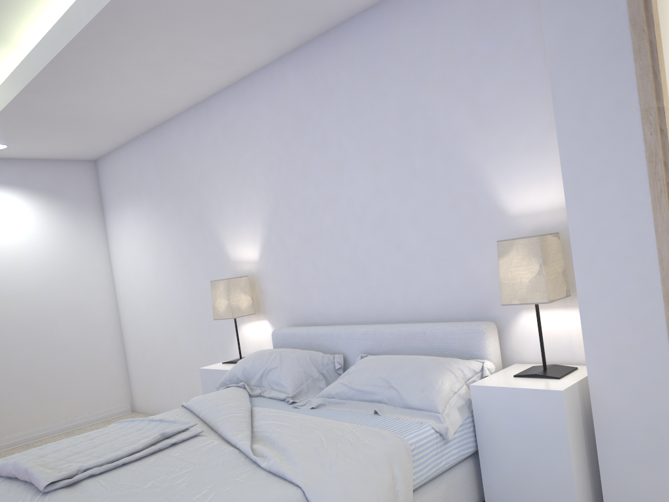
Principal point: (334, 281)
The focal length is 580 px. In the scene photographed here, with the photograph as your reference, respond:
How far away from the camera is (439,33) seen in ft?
9.17

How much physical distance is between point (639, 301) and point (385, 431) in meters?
1.02

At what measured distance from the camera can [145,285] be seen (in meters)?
5.26

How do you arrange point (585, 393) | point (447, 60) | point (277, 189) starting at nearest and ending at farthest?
point (585, 393)
point (447, 60)
point (277, 189)

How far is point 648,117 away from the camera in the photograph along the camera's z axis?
1931mm

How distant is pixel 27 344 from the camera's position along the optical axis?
5.12 metres

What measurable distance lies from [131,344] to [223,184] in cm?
225

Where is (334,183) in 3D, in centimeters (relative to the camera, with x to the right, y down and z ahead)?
(0, -58, 342)

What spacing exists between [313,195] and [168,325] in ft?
7.19

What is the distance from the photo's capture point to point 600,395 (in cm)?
216

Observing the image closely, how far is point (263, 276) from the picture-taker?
4005 millimetres

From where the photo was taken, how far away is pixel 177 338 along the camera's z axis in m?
4.96

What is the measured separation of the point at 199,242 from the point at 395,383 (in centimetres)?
246

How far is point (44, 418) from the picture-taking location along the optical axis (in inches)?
204

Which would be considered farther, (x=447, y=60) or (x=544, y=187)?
(x=447, y=60)

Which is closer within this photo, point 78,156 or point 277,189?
point 277,189

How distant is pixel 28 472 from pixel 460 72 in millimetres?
2505

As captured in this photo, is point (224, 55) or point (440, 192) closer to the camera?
point (440, 192)

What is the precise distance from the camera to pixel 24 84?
3.49 meters

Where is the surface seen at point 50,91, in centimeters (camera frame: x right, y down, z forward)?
(-178, -120, 363)

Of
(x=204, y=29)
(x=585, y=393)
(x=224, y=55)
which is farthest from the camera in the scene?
(x=224, y=55)

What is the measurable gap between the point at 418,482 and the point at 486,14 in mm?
2041

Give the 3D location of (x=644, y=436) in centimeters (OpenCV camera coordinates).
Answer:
(111, 55, 207)
